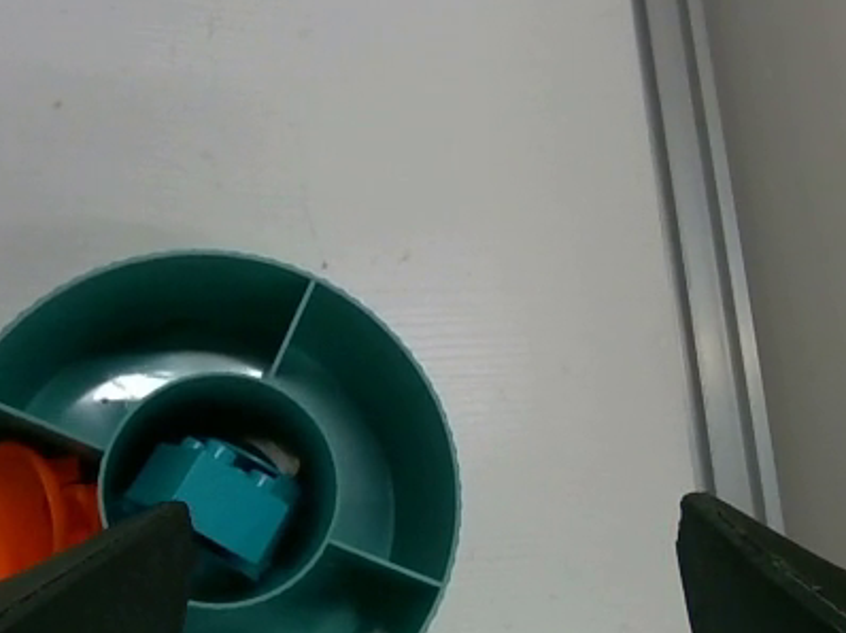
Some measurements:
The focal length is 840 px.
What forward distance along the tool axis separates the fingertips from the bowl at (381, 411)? ~4.4 in
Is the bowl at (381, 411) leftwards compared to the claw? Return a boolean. true
